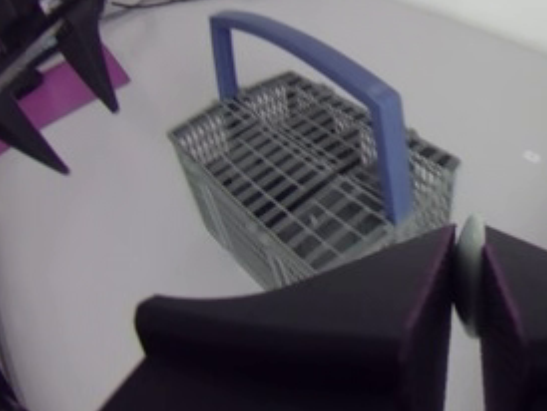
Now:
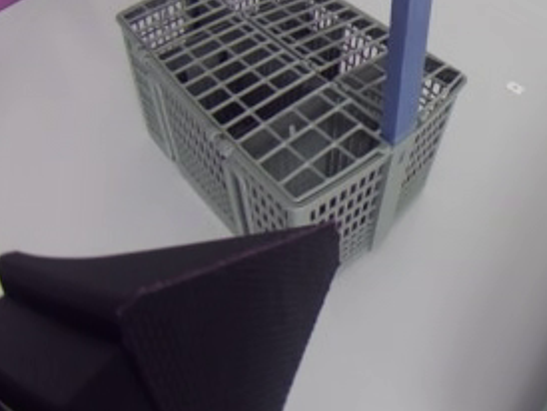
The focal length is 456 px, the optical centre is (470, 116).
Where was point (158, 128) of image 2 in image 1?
[214, 219]
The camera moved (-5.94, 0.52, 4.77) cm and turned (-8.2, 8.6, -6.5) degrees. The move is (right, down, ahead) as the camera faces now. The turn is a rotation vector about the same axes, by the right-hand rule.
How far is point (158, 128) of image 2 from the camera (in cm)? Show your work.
Same point in image 1: (214, 219)
Lens distortion: too large to triangulate
Estimated depth ≈ 27.9 cm
